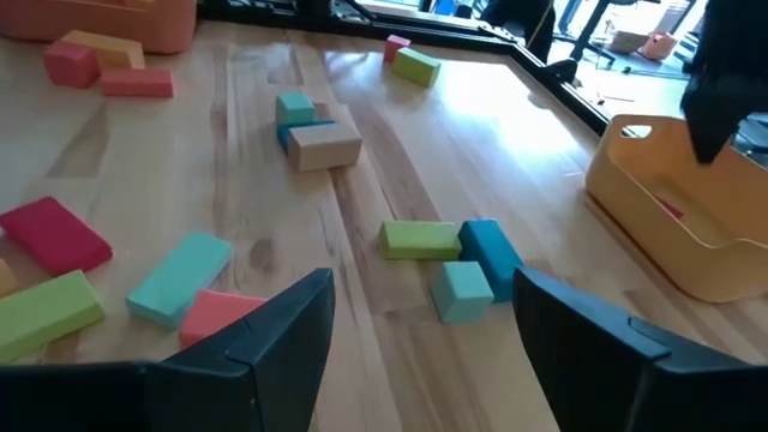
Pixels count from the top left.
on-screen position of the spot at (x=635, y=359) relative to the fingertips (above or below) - below
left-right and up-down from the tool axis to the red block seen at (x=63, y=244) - left 20.9 centimeters, down 4.2 centimeters
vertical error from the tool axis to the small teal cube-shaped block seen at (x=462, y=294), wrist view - down 8.1 centimeters
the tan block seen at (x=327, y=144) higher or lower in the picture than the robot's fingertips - higher
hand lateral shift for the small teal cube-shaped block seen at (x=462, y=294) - right 3.5 centimeters
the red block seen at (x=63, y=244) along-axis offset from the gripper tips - 11.6 centimeters
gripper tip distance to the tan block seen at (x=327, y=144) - 25.9 centimeters
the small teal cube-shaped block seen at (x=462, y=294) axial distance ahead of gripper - 12.5 centimeters
